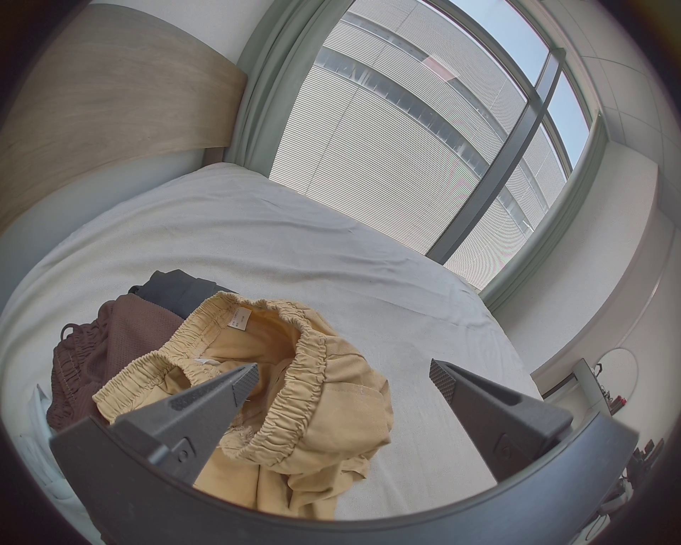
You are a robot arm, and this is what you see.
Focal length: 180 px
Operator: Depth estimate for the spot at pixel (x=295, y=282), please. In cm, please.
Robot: 40.3 cm.
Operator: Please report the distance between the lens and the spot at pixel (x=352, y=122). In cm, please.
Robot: 87.0 cm.
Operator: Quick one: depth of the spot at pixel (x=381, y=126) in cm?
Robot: 89.1 cm.
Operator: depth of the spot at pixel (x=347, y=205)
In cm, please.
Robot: 116.5 cm.
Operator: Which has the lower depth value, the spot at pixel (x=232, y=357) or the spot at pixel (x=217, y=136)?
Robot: The spot at pixel (x=232, y=357).
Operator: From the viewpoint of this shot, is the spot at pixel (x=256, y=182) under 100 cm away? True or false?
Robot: True.
